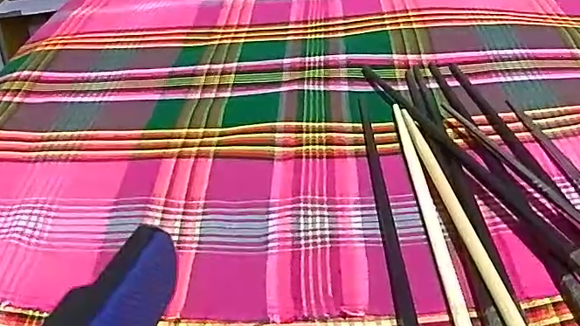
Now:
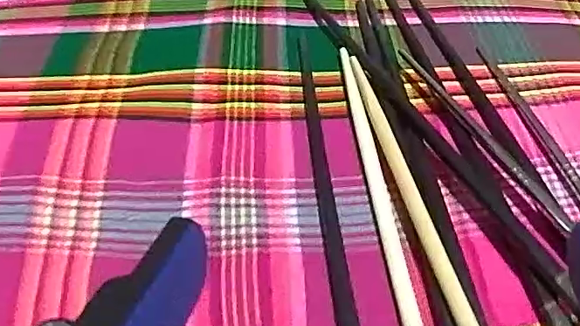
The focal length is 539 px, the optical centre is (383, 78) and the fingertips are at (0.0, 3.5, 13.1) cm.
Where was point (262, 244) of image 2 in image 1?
[333, 241]
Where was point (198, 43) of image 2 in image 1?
[277, 104]
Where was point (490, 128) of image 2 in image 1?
[518, 157]
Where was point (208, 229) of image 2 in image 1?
[290, 232]
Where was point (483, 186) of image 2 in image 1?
[513, 198]
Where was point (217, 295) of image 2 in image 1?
[296, 277]
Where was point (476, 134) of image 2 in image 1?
[507, 161]
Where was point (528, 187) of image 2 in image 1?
[550, 197]
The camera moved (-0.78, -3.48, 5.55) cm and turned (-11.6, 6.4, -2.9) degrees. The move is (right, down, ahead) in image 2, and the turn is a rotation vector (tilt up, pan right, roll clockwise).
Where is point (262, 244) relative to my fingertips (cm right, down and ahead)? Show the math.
In image 1: (333, 241)
Lens distortion: small
With the camera's turn undone = (333, 241) rotated by (11.6, -6.4, 2.9) degrees = (269, 125)
Shift in y = 125 - 244 = -119 px
Pixels from centre = 125 - 78 = 47 px
Depth = (focal length * move down - pixels from centre * move ahead) / shift = (539 * (-3.48) - 47 * 5.55) / (-119) = (-1875.72 - 260.85) / (-119) = -2136.57 / (-119) = 18.0 cm
Right of the camera: about -4.2 cm
Down from the camera: about 5.8 cm
From the fingertips = (right, down, depth) - fingertips = (-4.2, 5.8, 18.0) - (0.0, 3.5, 13.1) = (-4.2, 2.3, 4.9) cm
Is that point where the fingertips would close? no
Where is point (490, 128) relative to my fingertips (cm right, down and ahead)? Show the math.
In image 1: (518, 157)
Lens distortion: small
With the camera's turn undone = (518, 157) rotated by (11.6, -6.4, 2.9) degrees = (453, 52)
Shift in y = 52 - 128 = -76 px
Pixels from centre = 52 - 78 = -26 px
Depth = (focal length * move down - pixels from centre * move ahead) / shift = (539 * (-3.48) - (-26) * 5.55) / (-76) = (-1875.72 - (-144.3)) / (-76) = -1731.42 / (-76) = 22.8 cm
Right of the camera = (x - centre x) * depth / focal length = (490 - 383) * 22.8 / 539 = 4.5 cm
Down from the camera = (y - centre y) * depth / focal length = (128 - 78) * 22.8 / 539 = 2.1 cm
From the fingertips = (right, down, depth) - fingertips = (4.5, 2.1, 22.8) - (0.0, 3.5, 13.1) = (4.5, -1.4, 9.7) cm
Is that point where the fingertips would close? no
